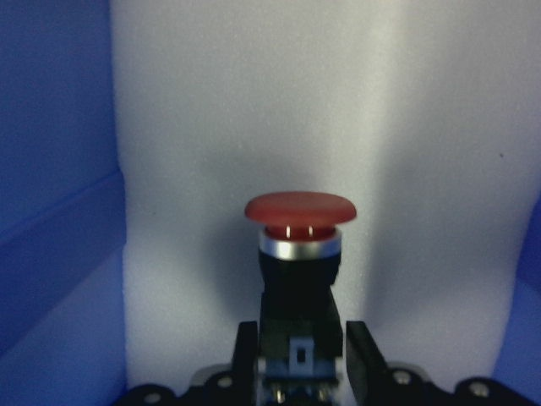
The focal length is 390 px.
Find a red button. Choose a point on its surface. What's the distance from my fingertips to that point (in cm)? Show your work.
Where the fingertips would meet: at (301, 347), depth ≈ 16.0 cm
Red button: at (297, 216), depth ≈ 14.1 cm
Forward = object depth - fingertip depth = 14.1 - 16.0 = -1.9 cm
Right of the fingertips ≈ -0.3 cm
Down from the fingertips ≈ -5.4 cm
Total distance = √(forward² + right² + down²) = √((-1.9)² + (-0.3)² + (-5.4)²) = 5.7 cm
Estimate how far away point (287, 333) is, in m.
0.139
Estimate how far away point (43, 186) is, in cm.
11.8
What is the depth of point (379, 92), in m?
0.154
